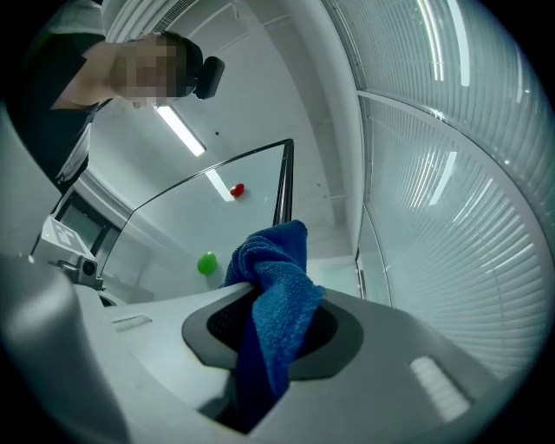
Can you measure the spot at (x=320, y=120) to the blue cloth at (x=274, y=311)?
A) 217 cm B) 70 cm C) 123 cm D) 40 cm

A

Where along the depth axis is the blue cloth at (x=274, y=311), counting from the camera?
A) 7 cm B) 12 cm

A

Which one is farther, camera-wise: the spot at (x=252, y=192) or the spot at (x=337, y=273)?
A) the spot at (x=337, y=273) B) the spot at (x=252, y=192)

A

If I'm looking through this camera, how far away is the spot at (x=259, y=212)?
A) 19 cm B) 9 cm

A

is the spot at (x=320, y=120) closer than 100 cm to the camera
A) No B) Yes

A

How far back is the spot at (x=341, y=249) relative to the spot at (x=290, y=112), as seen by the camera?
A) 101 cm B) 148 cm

B

